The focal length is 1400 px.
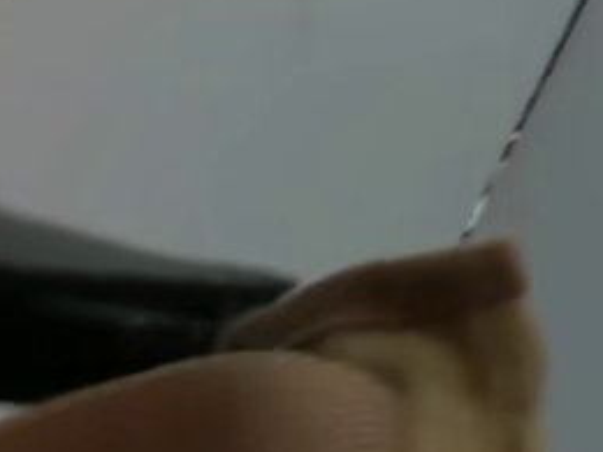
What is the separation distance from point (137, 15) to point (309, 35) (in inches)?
4.02

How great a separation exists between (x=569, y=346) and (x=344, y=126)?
20.0 cm

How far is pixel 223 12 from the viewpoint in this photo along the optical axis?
824 millimetres

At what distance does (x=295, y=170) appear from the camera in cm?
85.3

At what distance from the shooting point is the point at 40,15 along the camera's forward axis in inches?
31.14

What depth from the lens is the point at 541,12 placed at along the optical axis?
0.891 meters

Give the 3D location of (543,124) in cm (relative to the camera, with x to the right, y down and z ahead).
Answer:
(15.2, -6.4, 87.4)

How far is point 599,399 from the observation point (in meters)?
0.724

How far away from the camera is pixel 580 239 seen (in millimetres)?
793

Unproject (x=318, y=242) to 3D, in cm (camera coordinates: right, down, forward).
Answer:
(1.0, 1.0, 86.5)

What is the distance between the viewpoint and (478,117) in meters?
0.888

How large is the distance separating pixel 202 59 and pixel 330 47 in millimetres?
78

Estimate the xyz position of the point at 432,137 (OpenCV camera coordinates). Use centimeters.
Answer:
(8.2, -5.6, 88.0)

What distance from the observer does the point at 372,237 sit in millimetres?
876

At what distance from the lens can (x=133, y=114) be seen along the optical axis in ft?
2.676
